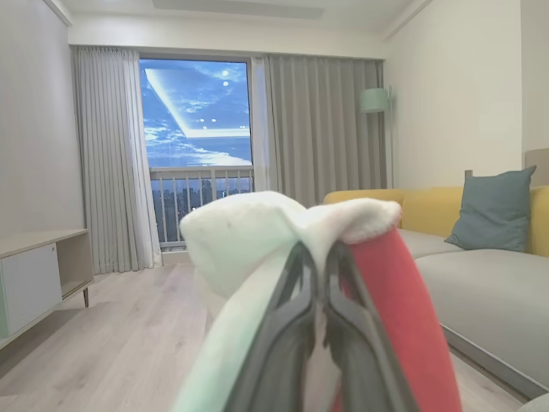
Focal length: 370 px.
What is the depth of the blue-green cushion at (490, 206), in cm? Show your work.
Real size: about 37.1 cm
Edge pixels: (460, 204), (530, 210)
Size in pixels = sqrt((530 - 460)^2 + (210 - 204)^2) = 70 px
Distance = focal length * real size / size in pixels = 370 * 37.1 / 70 = 196.1 cm
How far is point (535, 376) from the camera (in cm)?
105.2
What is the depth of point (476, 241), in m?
1.88
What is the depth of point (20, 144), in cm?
217.5
